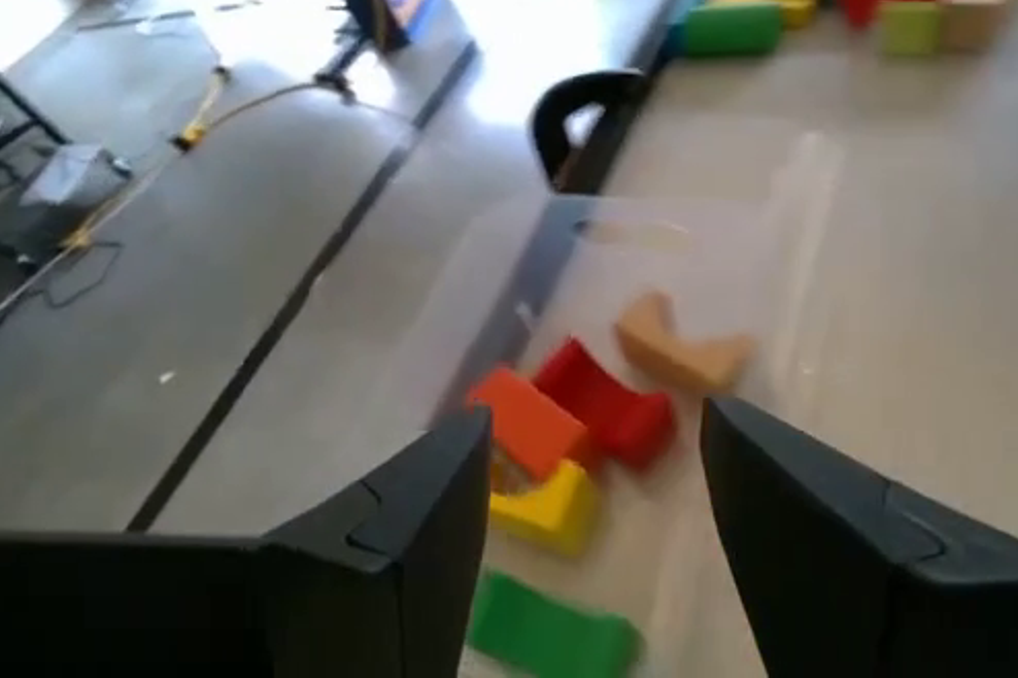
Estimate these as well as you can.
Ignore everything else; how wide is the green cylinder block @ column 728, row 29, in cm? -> approx. 3.2 centimetres
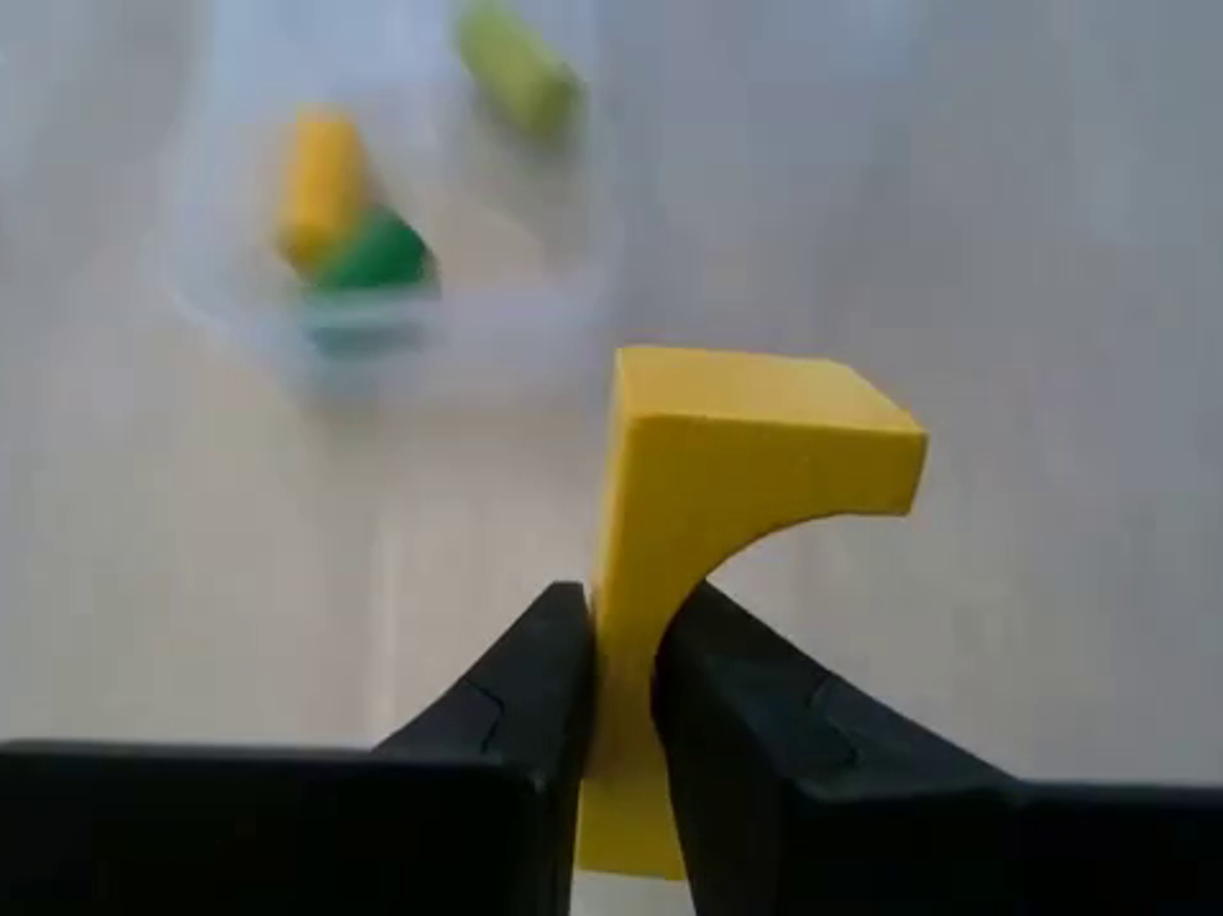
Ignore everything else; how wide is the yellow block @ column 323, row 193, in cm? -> approx. 3.1 centimetres
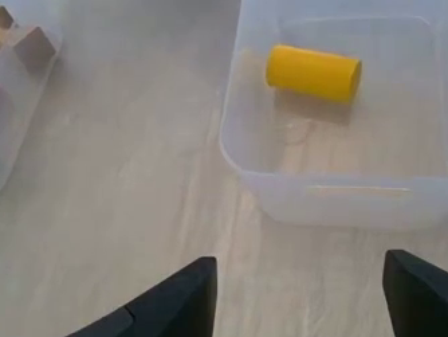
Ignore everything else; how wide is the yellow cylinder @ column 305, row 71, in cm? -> approx. 2.7 centimetres
